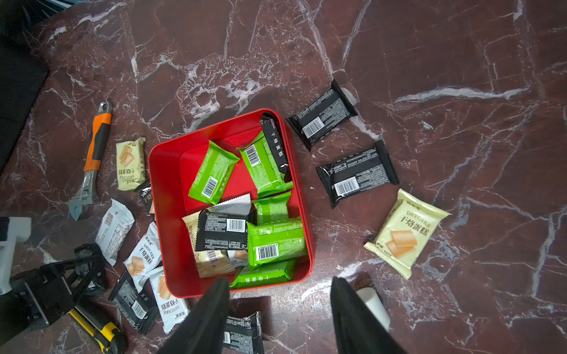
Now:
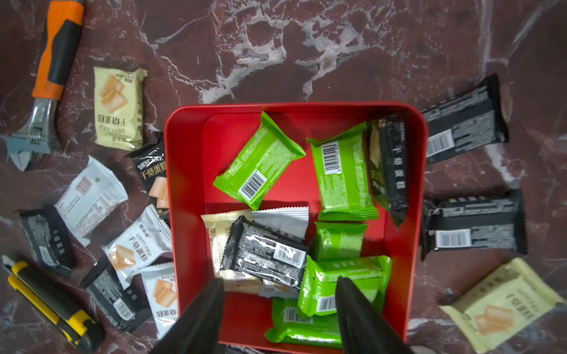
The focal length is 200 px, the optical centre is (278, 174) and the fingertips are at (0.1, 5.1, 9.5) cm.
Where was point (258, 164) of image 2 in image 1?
[211, 172]
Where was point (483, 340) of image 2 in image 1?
[400, 263]
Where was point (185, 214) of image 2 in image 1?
[170, 220]
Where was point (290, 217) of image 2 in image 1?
[239, 204]
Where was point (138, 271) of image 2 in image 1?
[147, 275]
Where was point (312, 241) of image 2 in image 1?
[252, 214]
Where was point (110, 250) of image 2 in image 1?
[128, 261]
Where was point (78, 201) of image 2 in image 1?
[106, 232]
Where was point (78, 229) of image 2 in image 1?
[107, 252]
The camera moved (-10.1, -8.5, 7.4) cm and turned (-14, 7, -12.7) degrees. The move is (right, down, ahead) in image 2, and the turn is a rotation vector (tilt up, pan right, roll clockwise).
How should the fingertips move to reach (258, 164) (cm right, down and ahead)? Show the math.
Match in image 1: (211, 172)
Lens distortion: small
With the camera's turn undone = (211, 172) rotated by (14, -7, 12.7) degrees = (187, 102)
Shift in x = 187 - 258 = -71 px
Pixels from centre = 187 - 278 = -91 px
Depth = (focal length · move right - pixels from centre · move ahead) / shift = (200 · (-10.1) - (-91) · 7.4) / (-71) = (-2020 - (-673.4)) / (-71) = -1346.6 / (-71) = 19.0 cm
Right of the camera = (x - centre x) · depth / focal length = (258 - 278) · 19.0 / 200 = -1.9 cm
Down from the camera = (y - centre y) · depth / focal length = (164 - 174) · 19.0 / 200 = -0.9 cm
From the fingertips = (right, down, depth) - fingertips = (-1.9, -0.9, 19.0) - (0.1, 5.1, 9.5) = (-2.0, -6.0, 9.5) cm
If I closed now, would that point be between the fingertips? no
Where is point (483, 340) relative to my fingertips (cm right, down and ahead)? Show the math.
Match in image 1: (400, 263)
Lens distortion: small
With the camera's turn undone = (400, 263) rotated by (14, -7, 12.7) degrees = (346, 225)
Shift in x = 346 - 483 = -137 px
Pixels from centre = 346 - 278 = 68 px
Depth = (focal length · move right - pixels from centre · move ahead) / shift = (200 · (-10.1) - 68 · 7.4) / (-137) = (-2020 - 503.2) / (-137) = -2523.2 / (-137) = 18.4 cm
Right of the camera ≈ 19.0 cm
Down from the camera ≈ 14.4 cm
From the fingertips = (right, down, depth) - fingertips = (19.0, 14.4, 18.4) - (0.1, 5.1, 9.5) = (18.9, 9.3, 8.9) cm
If I closed now, would that point be between the fingertips? no
